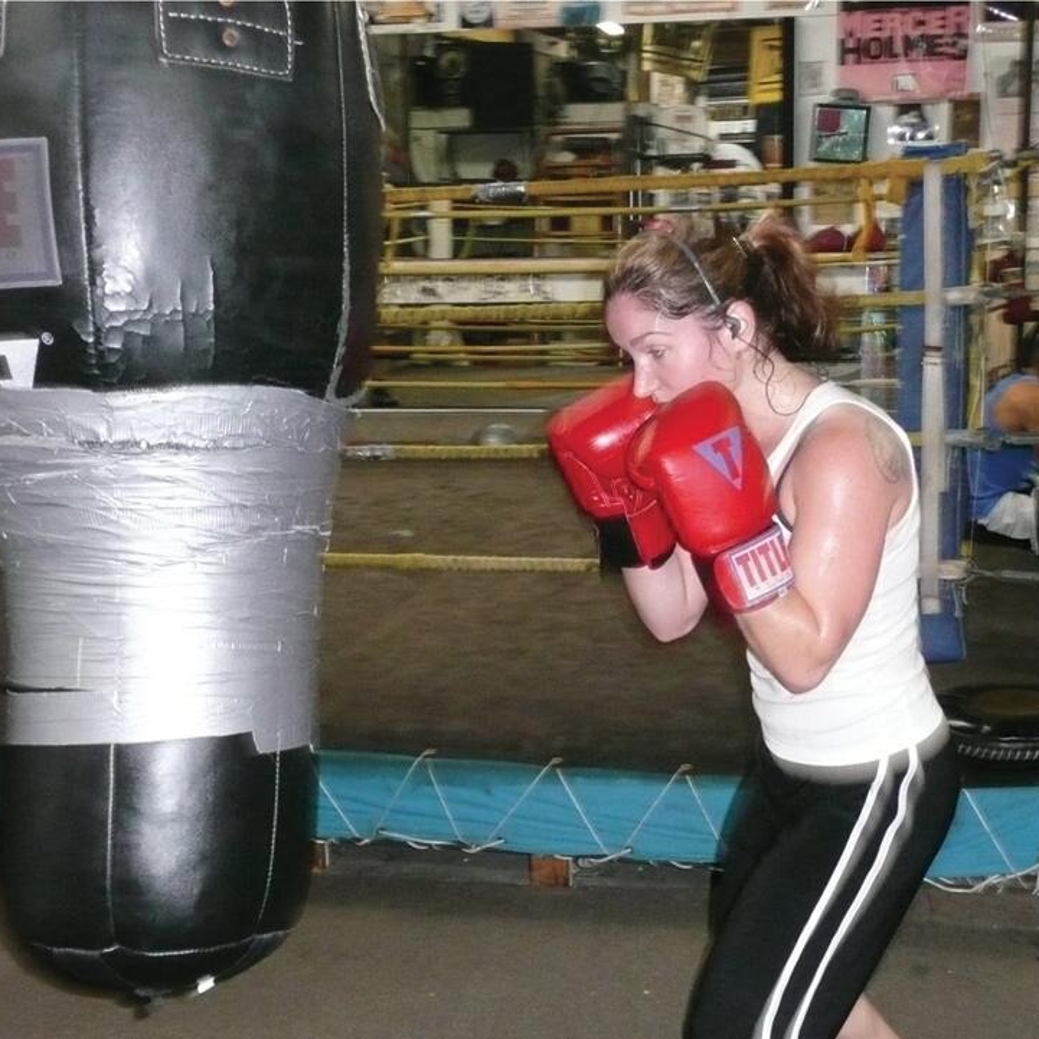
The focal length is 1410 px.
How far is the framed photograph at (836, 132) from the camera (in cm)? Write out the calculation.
Edge pixels: (840, 101), (840, 163)
Physical size ≈ 27.4 cm
Size in the image = 163 − 101 = 62 px
Depth = focal length × physical size ÷ size in the image = 1410 × 27.4 ÷ 62 = 623.1 cm
